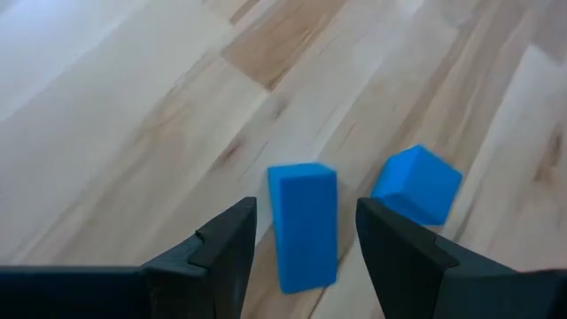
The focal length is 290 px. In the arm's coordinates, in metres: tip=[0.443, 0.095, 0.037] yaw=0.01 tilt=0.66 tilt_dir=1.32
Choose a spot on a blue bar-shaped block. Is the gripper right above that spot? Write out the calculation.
Blue bar-shaped block: at (302, 225)
Going straight down, the gripper lands at: (294, 219)
Offset right in the image ~ 0.005 m
Offset up in the image ~ -0.003 m
Image right, in the arm's axes = (cos(yaw), sin(yaw)) = (cos(0.01), sin(0.01)) = (1.000, 0.010)
Image up, in the arm's axes = (-sin(yaw), cos(yaw)) = (-0.010, 1.000)
Move = offset right * image right + offset up * image up = 0.005 * (1.000, 0.010) + (-0.003) * (-0.010, 1.000) = (0.005, -0.003) m
New position = tip + move = (0.443, 0.095) + (0.005, -0.003) = (0.448, 0.092) m
Length of the move = sqrt(0.005**2 + (-0.003)**2) = 0.006 m
Lined up (within 0.02 m)? 0.006 < 0.02, so yes
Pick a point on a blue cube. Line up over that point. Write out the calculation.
Blue cube: at (416, 184)
Going straight down, the gripper lands at: (294, 219)
Offset right in the image ~ 0.060 m
Offset up in the image ~ 0.016 m
Image right, in the arm's axes = (cos(yaw), sin(yaw)) = (cos(0.01), sin(0.01)) = (1.000, 0.010)
Image up, in the arm's axes = (-sin(yaw), cos(yaw)) = (-0.010, 1.000)
Move = offset right * image right + offset up * image up = 0.060 * (1.000, 0.010) + 0.016 * (-0.010, 1.000) = (0.060, 0.017) m
New position = tip + move = (0.443, 0.095) + (0.060, 0.017) = (0.503, 0.112) m
Length of the move = sqrt(0.060**2 + 0.017**2) = 0.062 m
Lined up already (within 0.02 m)? 0.062 >= 0.02, so no
